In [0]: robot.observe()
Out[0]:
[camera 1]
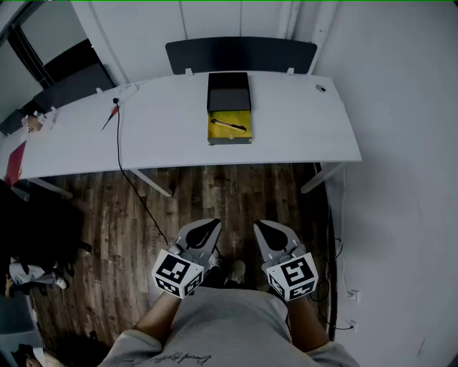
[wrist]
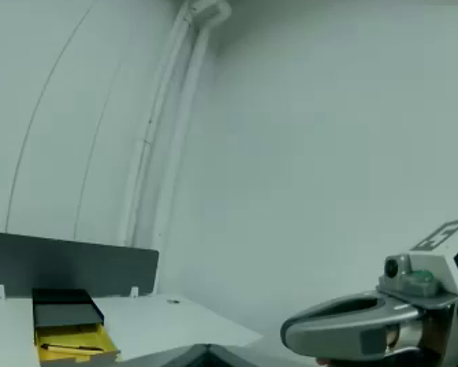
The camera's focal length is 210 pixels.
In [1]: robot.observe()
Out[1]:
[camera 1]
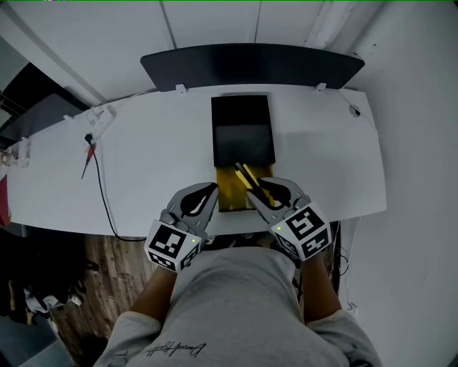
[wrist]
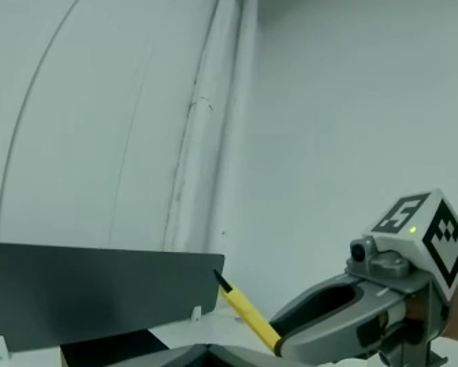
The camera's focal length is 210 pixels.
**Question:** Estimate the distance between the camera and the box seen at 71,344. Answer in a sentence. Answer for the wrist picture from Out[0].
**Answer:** It's 339 mm away.

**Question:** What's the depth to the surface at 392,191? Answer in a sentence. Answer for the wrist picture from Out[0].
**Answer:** Its depth is about 722 mm.

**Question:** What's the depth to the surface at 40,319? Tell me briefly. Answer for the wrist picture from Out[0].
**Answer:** 329 mm or so.

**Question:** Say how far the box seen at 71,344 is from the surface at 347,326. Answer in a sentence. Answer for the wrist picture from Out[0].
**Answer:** My estimate is 636 mm.

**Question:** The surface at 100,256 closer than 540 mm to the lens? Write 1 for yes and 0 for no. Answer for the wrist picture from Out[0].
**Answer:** 0

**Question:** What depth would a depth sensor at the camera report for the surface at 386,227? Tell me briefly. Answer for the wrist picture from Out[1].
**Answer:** Approximately 170 mm.

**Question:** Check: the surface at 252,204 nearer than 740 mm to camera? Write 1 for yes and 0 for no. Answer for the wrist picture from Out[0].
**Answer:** 0

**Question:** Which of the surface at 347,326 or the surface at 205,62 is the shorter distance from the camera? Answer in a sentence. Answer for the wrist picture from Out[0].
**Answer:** The surface at 347,326 is in front.

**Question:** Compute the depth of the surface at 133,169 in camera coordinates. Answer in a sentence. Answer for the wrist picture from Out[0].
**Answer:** I'd estimate 973 mm.

